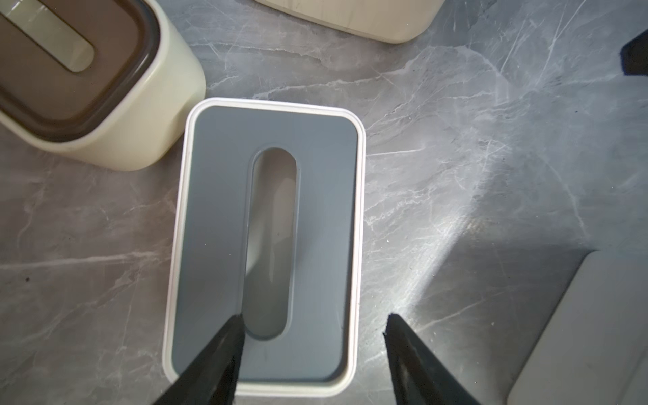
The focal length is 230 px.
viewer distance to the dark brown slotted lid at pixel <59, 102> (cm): 14.3
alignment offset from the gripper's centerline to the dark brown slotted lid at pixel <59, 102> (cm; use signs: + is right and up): [-16.3, 7.4]
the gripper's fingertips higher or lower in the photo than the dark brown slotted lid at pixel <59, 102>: lower
